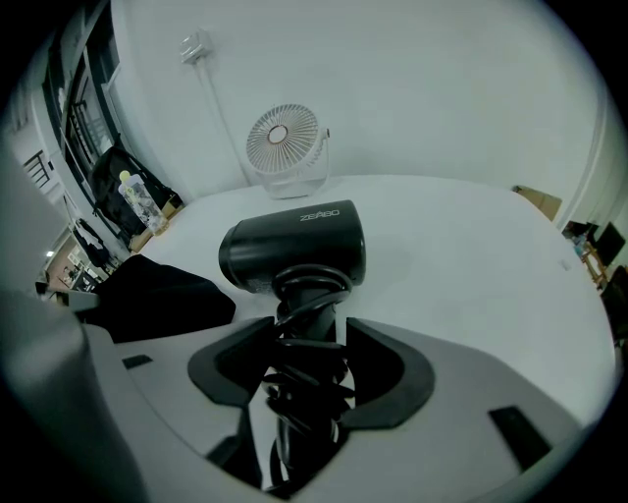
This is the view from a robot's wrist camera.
Give an estimate of the distance between the hair dryer at (x=291, y=247) and point (x=210, y=260).
a) 14.8in
b) 7.5in
Answer: b
how much farther is point (x=335, y=197) compared to point (x=309, y=131)
a) 3.7in
b) 2.6in
c) 1.8in
d) 1.3in
Answer: b
Estimate the distance between the camera and the hair dryer at (x=291, y=247).
a) 1.6in
b) 4.4in
c) 2.7in
Answer: b
